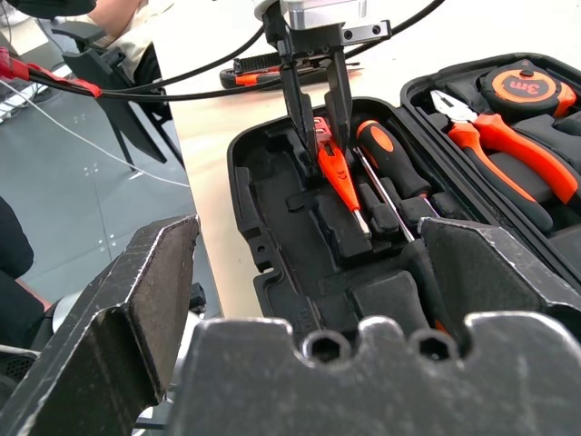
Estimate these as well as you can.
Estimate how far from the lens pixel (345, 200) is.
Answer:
Roughly 23.3 centimetres.
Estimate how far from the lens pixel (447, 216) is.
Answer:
Roughly 22.3 centimetres.
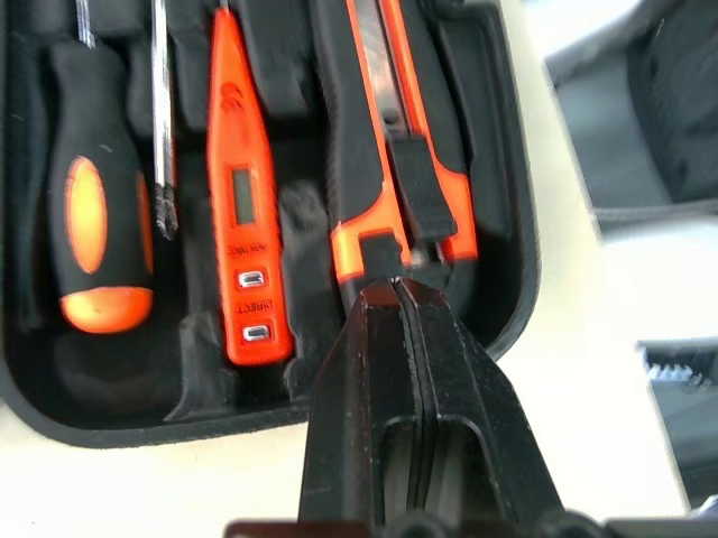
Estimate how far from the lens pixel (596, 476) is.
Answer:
Roughly 12.8 centimetres.
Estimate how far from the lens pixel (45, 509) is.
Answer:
Roughly 11.8 centimetres.
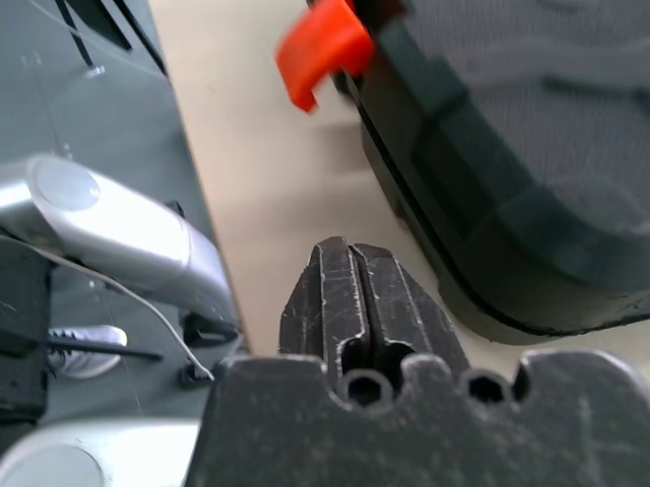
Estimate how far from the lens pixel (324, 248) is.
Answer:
Roughly 8.7 centimetres.
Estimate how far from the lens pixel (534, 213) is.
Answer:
Roughly 10.2 centimetres.
